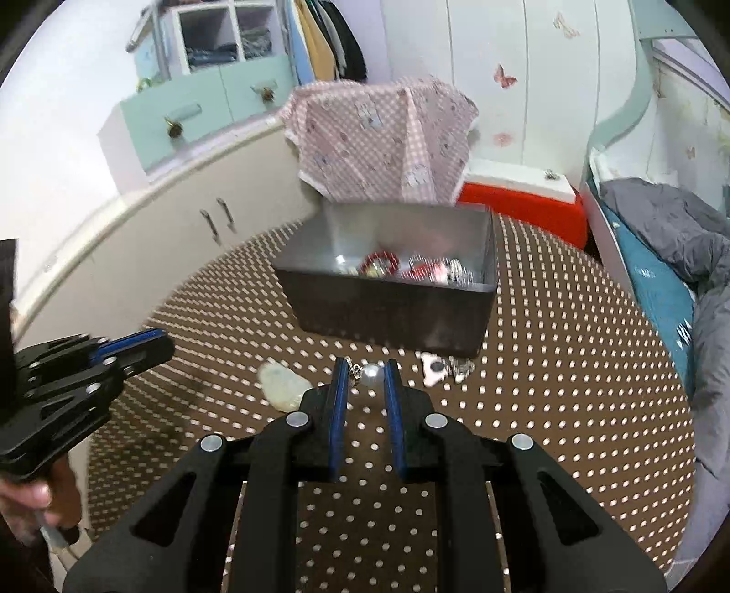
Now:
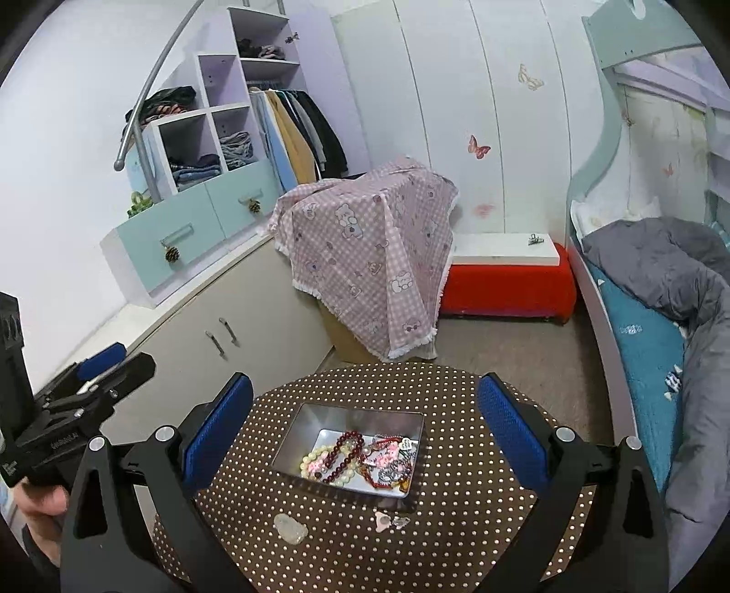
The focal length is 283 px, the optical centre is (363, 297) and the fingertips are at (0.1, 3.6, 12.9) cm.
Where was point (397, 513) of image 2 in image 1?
[454, 356]
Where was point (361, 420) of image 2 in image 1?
[393, 239]
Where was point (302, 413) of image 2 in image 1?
[322, 217]
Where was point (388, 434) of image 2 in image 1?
[430, 256]
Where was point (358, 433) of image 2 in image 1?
[391, 253]
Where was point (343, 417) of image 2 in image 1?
[370, 233]
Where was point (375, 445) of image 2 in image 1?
[413, 271]
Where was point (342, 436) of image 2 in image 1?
[370, 256]
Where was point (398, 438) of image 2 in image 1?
[444, 261]
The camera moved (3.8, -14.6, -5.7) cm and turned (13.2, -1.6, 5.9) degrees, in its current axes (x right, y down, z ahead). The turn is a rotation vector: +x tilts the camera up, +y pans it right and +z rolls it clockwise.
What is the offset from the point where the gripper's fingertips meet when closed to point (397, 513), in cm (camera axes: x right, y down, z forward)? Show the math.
Match in image 1: (454, 356)
Lens distortion: too large to triangulate
Depth ≈ 22.7 cm
Right of the camera ≈ 3.5 cm
Down from the camera ≈ 22.3 cm
Offset = (right, down, depth) - fingertips = (3.5, 22.3, 22.7) - (0.1, 3.6, 12.9) = (3.4, 18.7, 9.8) cm
Between the fingers? no
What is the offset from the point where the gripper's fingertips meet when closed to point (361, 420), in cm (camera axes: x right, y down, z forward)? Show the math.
Match in image 1: (393, 239)
Lens distortion: too large to triangulate
Depth ≈ 29.6 cm
Right of the camera ≈ -0.3 cm
Down from the camera ≈ 13.9 cm
Offset = (right, down, depth) - fingertips = (-0.3, 13.9, 29.6) - (0.1, 3.6, 12.9) = (-0.4, 10.3, 16.7) cm
Between the fingers? no
